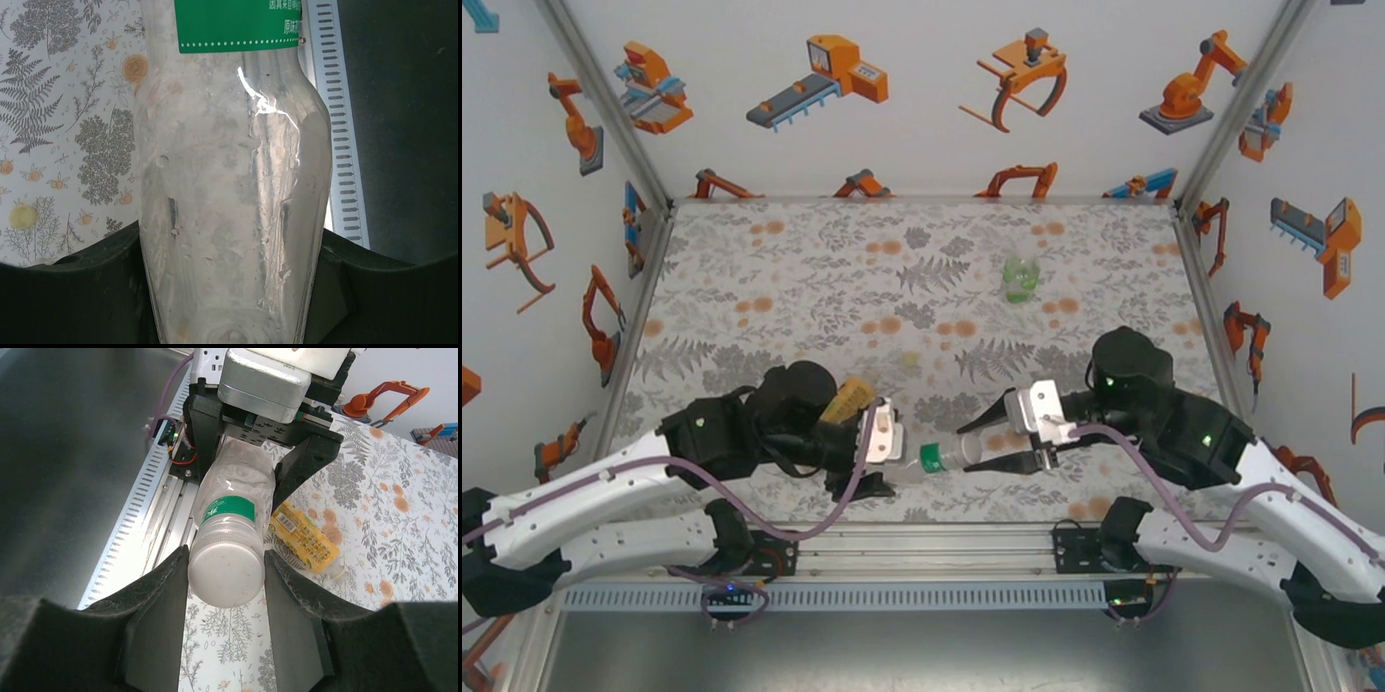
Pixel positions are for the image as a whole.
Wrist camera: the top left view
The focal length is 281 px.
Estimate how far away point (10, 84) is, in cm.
39.3
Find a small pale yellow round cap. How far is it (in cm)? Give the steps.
Location: (23, 215)
Edges: (20, 230), (26, 203)
Apparent size = √((26 - 20)² + (230 - 203)²) = 28 px
Physical size ≈ 3.4 cm
Depth = focal length · physical size / apparent size = 281 · 3.4 / 28 = 34.1 cm
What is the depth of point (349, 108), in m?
0.358
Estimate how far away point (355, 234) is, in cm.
33.7
